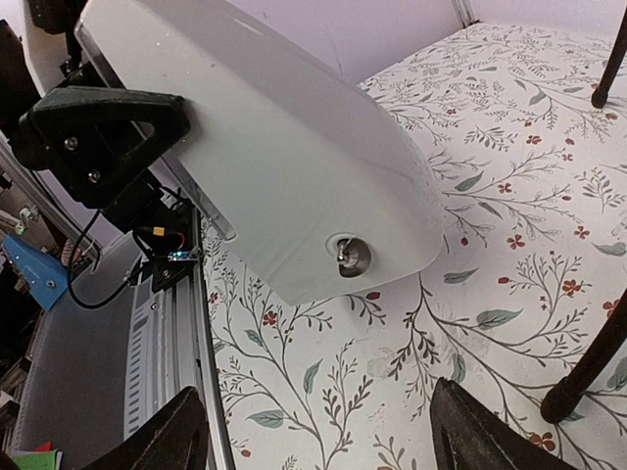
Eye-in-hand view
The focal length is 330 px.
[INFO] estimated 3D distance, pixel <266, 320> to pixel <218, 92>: 21.5 centimeters
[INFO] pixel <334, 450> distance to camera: 18.2 centimeters
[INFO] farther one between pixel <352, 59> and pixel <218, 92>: Pixel <352, 59>
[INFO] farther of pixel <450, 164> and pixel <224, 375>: Pixel <450, 164>
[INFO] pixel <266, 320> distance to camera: 29.0 centimeters
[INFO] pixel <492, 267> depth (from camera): 21.9 centimeters
